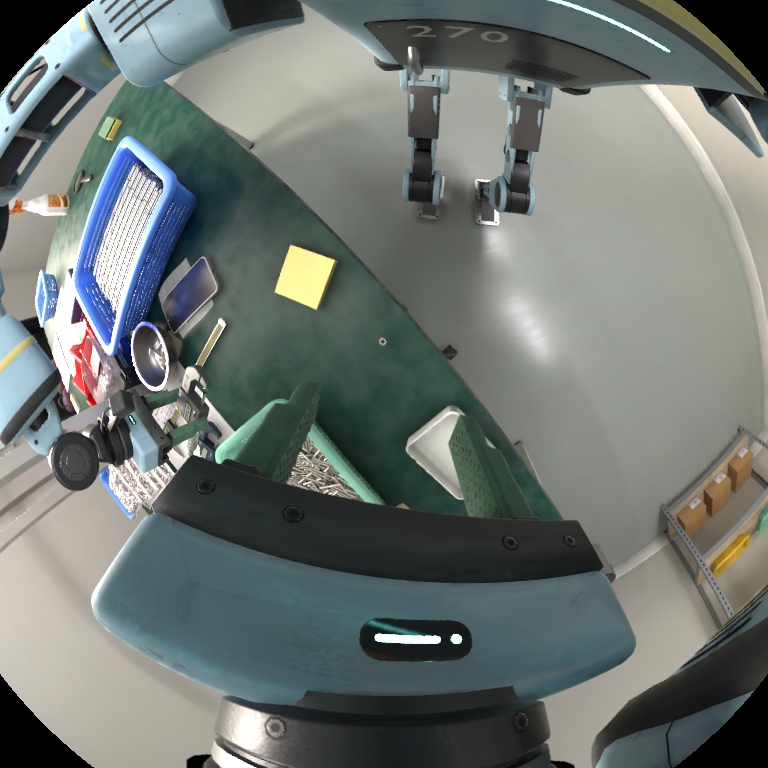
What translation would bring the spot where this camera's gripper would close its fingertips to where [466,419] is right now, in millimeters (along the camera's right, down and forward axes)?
(41, 2, -6)

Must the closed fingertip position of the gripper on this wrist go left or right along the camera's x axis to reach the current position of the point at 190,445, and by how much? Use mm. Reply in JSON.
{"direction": "left", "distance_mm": 329}

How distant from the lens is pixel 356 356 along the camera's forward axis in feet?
1.40

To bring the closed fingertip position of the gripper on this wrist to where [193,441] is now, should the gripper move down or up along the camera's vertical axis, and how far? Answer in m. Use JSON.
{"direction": "down", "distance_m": 0.079}

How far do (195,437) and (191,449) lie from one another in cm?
3.1

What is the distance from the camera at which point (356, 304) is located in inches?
15.80

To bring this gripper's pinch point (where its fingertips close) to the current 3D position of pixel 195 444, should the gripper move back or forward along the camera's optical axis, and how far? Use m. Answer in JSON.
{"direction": "forward", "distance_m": 0.260}

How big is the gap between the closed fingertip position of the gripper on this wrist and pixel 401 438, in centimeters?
31.4

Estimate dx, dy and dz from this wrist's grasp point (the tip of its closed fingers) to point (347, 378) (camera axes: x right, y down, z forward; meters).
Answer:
(-0.058, -0.025, 0.288)

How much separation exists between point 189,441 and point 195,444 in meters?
0.01

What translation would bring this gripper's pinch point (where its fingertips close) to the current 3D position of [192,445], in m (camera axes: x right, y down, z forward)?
(-0.325, 0.087, 0.257)

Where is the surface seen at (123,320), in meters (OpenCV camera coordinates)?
(-0.486, -0.119, 0.378)

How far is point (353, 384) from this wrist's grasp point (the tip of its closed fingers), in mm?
294

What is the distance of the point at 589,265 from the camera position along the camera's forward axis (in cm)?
92.0

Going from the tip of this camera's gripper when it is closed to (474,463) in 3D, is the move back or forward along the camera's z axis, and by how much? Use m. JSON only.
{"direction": "back", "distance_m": 0.036}

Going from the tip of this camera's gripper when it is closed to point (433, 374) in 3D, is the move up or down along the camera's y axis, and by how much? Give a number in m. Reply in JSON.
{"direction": "up", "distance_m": 0.030}

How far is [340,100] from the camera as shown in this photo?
2.791ft

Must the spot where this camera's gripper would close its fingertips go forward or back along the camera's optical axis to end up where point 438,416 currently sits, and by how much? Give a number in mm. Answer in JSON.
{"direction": "forward", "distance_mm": 265}

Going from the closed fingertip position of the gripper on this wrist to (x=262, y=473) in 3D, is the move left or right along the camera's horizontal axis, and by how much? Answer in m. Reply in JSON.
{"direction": "left", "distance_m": 0.038}
